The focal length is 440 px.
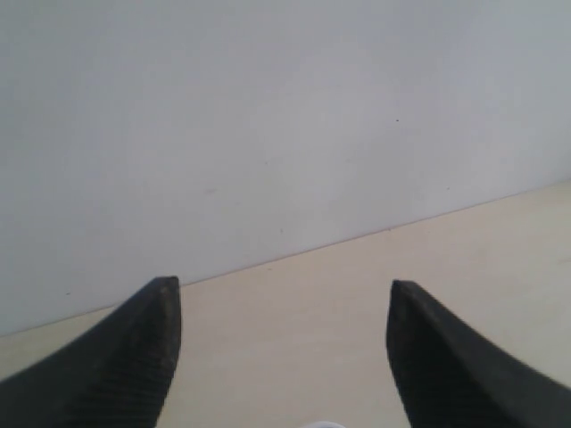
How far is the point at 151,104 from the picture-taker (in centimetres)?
41.7

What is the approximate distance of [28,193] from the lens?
417mm

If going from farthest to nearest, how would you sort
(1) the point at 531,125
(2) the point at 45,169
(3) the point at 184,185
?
(1) the point at 531,125 → (3) the point at 184,185 → (2) the point at 45,169

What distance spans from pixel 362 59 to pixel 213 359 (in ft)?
1.150

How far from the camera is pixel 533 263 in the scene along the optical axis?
0.555 metres

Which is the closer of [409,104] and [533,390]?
[533,390]

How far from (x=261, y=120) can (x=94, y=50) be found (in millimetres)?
171

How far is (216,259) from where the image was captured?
54.3cm

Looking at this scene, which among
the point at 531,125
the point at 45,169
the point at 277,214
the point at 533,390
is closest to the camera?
the point at 533,390

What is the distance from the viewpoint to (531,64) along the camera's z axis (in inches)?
22.26

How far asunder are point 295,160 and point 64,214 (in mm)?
249

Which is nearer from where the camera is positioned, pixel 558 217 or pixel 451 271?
pixel 451 271

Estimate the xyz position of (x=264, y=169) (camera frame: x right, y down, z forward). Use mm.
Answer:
(-22, -28, 501)

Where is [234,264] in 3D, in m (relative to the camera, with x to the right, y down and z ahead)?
(-0.063, 0.089, 0.557)

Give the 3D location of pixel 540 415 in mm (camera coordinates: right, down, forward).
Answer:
(36, 31, 62)

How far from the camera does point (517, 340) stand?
45.7 centimetres

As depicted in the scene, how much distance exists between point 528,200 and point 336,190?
331mm

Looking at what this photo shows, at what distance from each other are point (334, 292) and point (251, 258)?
11.5 cm

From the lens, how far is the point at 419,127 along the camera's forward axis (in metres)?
0.553

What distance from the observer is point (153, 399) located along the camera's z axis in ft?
0.326

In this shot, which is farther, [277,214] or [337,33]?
[277,214]

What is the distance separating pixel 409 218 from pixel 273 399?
0.334 meters

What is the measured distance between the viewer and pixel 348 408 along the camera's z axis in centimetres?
39.7
